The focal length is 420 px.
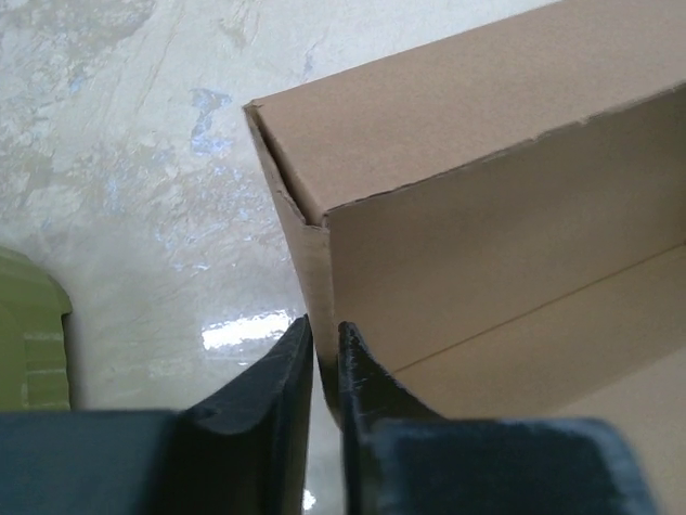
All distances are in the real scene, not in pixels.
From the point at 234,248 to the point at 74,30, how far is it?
0.785ft

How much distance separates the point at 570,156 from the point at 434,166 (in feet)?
0.459

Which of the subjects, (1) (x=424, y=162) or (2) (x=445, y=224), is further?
(2) (x=445, y=224)

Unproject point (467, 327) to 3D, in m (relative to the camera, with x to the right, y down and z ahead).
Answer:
(0.081, 0.046, 0.274)

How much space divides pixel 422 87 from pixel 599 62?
55mm

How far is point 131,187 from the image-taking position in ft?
1.048

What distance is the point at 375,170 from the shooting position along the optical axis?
109mm

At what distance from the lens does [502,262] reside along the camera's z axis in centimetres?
24.8

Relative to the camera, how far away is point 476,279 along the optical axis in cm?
25.0

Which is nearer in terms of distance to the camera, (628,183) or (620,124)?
(620,124)

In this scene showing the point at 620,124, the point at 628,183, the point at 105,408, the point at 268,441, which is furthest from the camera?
the point at 105,408

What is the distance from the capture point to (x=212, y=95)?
333mm

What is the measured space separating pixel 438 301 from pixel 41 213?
0.298 metres

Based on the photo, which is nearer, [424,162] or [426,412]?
[426,412]

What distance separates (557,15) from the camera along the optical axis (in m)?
0.147

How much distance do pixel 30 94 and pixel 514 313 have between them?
40.8 centimetres

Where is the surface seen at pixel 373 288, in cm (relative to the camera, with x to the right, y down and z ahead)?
(1.7, 1.8, 23.6)

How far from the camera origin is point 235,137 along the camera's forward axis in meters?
0.323

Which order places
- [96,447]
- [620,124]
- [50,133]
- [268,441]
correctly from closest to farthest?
[96,447], [268,441], [620,124], [50,133]

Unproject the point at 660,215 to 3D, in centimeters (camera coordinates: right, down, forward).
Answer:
(20.5, -2.7, 26.6)

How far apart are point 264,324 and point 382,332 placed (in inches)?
3.30

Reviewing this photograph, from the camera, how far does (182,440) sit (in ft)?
0.127

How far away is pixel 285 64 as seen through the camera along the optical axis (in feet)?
1.099
